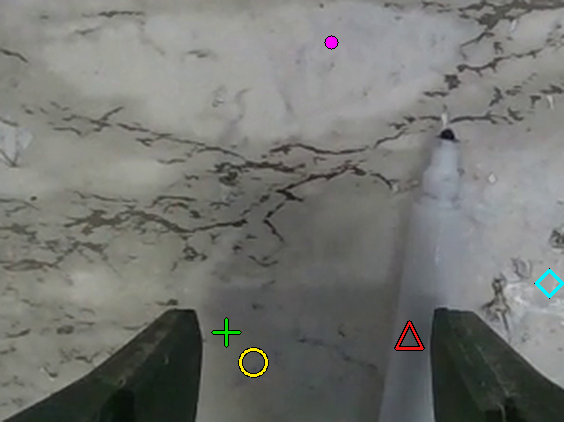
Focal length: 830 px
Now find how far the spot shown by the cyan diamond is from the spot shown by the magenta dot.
About 62 mm
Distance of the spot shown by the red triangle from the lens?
About 160 mm
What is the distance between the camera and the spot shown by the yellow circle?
About 165 mm
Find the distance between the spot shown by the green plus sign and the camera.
About 164 mm
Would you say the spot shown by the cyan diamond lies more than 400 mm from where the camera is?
No
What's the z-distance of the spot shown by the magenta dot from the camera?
About 150 mm
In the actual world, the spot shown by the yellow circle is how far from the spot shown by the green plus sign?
About 8 mm
